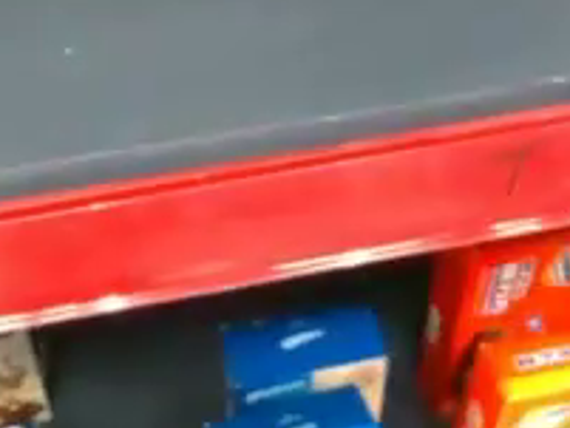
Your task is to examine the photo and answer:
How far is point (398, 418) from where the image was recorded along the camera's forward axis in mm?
697

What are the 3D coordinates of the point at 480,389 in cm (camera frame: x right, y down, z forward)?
(11.2, 10.2, 55.7)

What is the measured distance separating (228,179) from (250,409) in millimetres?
302

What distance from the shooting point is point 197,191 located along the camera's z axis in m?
0.28

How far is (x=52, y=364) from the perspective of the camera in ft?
2.34

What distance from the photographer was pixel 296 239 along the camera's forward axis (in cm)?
30.4

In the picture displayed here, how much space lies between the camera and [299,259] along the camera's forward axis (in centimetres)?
30.7

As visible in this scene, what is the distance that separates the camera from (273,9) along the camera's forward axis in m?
0.35

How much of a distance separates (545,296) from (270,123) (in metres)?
0.39

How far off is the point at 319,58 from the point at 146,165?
77 millimetres

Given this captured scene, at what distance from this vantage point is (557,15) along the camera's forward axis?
13.73 inches

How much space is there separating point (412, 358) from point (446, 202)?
433 millimetres

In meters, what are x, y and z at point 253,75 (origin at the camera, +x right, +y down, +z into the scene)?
(-0.011, -0.047, 0.317)

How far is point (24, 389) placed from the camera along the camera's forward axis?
2.159 feet

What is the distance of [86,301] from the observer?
292 millimetres

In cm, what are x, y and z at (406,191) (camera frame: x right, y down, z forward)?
(3.9, -0.7, 30.8)

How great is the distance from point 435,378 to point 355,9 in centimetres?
39.9

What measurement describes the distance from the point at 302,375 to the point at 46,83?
31.0 cm
